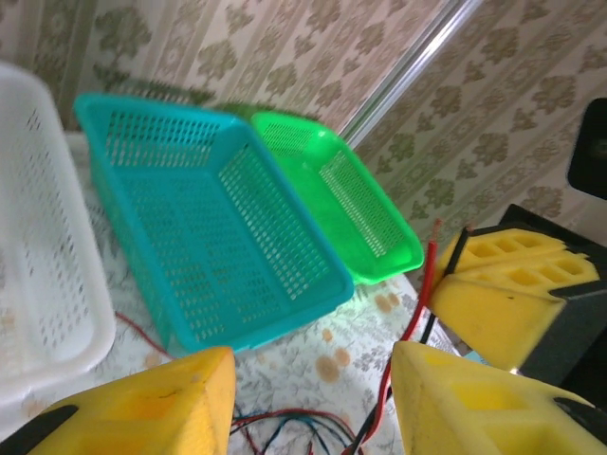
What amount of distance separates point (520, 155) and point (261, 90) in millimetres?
502

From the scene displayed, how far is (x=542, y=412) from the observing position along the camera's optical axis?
0.197ft

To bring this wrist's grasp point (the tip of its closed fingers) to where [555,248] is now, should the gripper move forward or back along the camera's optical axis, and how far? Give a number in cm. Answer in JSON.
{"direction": "forward", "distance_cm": 5.5}

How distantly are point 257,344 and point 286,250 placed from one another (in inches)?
8.47

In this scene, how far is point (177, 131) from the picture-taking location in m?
0.54

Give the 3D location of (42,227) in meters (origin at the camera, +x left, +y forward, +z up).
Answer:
(0.263, 0.364, 0.001)

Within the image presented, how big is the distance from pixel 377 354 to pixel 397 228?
0.26 m

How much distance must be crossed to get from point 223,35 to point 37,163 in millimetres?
310

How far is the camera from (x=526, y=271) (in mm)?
133

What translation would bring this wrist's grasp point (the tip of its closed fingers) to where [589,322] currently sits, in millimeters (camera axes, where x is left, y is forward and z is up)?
(-99, 36, 1)

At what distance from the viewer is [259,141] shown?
0.59 metres

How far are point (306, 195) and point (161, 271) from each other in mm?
459

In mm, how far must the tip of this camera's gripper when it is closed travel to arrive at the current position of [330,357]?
473

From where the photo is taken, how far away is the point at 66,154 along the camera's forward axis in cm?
36.2

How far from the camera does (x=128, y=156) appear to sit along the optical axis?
0.52 m

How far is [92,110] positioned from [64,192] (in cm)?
13.9

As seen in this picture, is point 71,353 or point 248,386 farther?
point 248,386

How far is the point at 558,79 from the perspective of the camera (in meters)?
0.65

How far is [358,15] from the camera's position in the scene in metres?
0.64

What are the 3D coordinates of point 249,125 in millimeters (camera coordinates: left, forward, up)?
(92, 600, 167)

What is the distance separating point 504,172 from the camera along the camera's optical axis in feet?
2.35

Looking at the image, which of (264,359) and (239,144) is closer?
(264,359)

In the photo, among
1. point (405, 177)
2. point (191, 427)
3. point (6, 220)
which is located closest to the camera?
point (191, 427)

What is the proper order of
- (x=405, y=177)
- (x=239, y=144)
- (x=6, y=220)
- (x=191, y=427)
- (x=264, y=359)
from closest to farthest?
(x=191, y=427) → (x=6, y=220) → (x=264, y=359) → (x=239, y=144) → (x=405, y=177)

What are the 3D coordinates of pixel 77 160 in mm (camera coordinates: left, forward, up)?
(311, 496, 91)

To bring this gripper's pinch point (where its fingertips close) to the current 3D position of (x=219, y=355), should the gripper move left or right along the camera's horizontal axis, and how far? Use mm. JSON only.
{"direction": "left", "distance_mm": 22}

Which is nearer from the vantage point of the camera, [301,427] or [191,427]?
[191,427]
